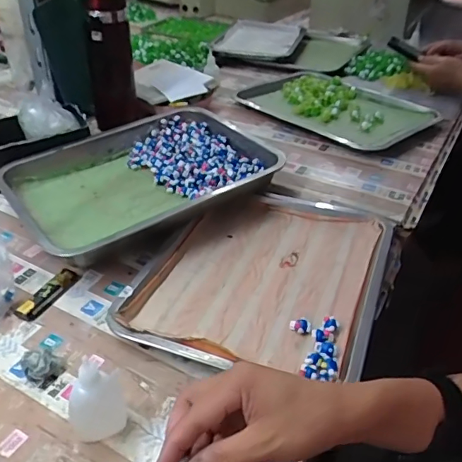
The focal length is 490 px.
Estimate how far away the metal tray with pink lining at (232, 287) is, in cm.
58.2
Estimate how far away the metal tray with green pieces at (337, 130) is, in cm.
91.6
